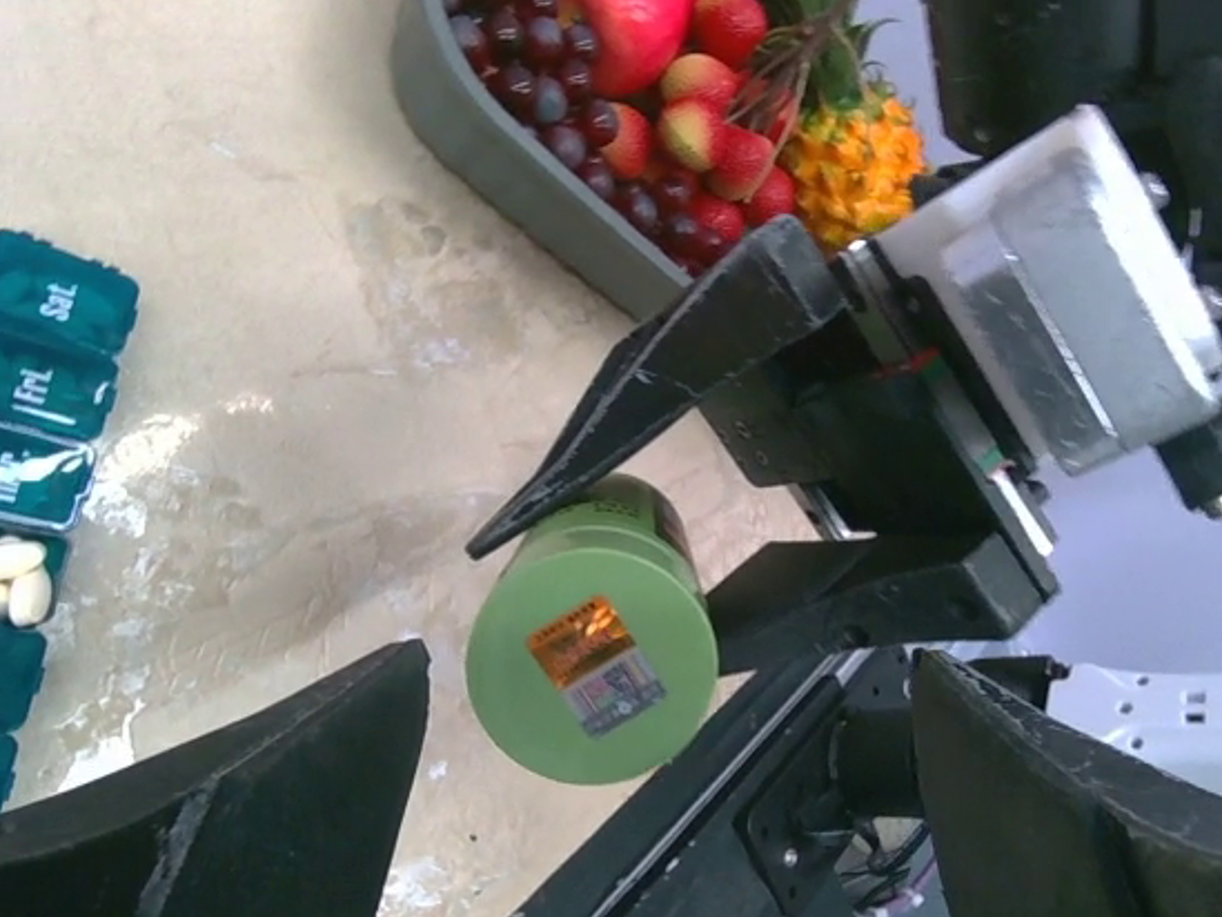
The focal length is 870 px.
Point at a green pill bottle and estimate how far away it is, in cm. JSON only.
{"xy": [593, 651], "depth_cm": 17.1}
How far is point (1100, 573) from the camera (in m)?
0.710
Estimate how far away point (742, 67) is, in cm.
47.9
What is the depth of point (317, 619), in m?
0.325
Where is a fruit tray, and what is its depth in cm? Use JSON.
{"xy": [459, 121], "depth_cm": 36.0}
